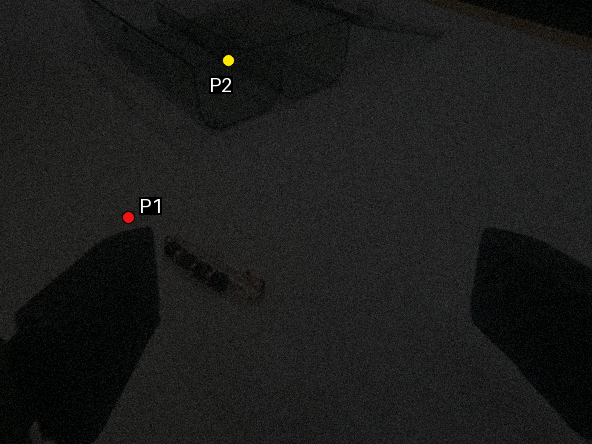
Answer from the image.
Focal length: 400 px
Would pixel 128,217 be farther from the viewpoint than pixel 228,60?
No
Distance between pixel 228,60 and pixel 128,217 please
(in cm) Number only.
10.4
